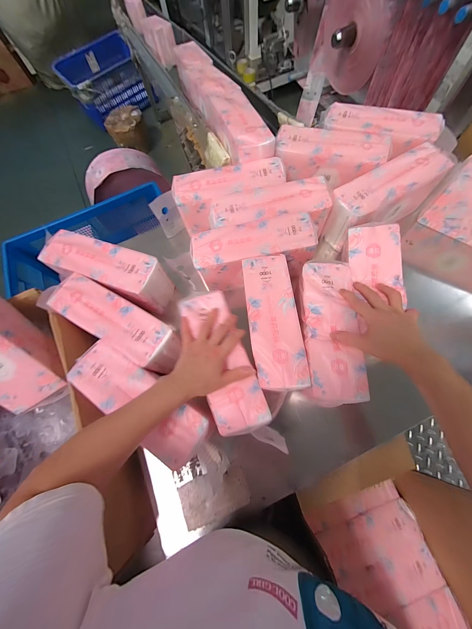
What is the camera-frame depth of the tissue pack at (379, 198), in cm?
54.8
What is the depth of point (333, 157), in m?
0.531
